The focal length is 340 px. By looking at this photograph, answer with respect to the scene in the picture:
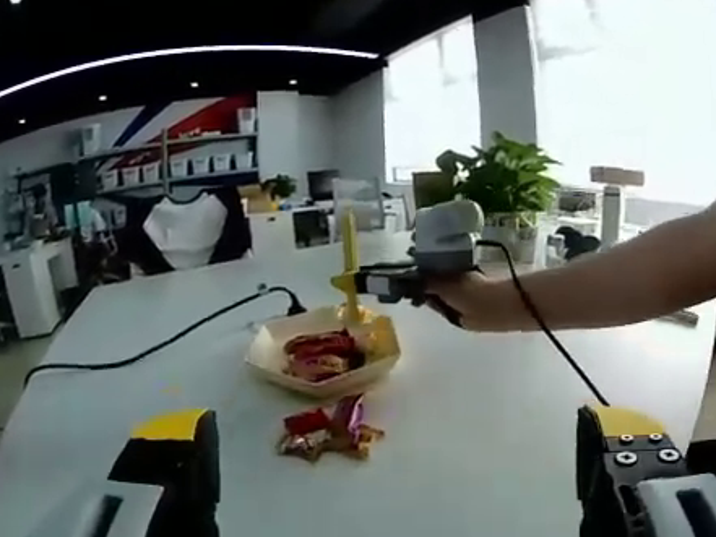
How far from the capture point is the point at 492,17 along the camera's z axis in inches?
88.29

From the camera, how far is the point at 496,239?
2.832 feet

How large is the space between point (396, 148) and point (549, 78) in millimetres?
2188

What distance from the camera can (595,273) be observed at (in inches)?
9.51

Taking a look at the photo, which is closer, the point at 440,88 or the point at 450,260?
the point at 450,260

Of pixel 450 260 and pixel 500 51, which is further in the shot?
pixel 500 51

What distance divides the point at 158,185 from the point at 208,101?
150.3 cm

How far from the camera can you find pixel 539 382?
13.48 inches

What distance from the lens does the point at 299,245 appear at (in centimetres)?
302.3

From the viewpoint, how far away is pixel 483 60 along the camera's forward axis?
8.215 feet

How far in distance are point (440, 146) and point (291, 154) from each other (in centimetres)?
255.9

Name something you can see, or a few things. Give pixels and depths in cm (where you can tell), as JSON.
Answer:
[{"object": "white table", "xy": [487, 526], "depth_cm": 18.0}, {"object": "black cable", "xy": [146, 352]}, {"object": "potted plant", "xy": [504, 177], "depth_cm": 84.7}]

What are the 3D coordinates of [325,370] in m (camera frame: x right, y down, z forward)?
(-0.039, 0.118, 0.385)

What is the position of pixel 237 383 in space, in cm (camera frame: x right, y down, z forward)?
(-15.5, 14.4, 39.8)

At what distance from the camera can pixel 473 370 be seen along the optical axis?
0.39 m

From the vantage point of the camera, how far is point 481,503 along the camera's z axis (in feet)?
0.66

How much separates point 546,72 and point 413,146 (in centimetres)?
186.0

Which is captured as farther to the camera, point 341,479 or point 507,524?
point 341,479
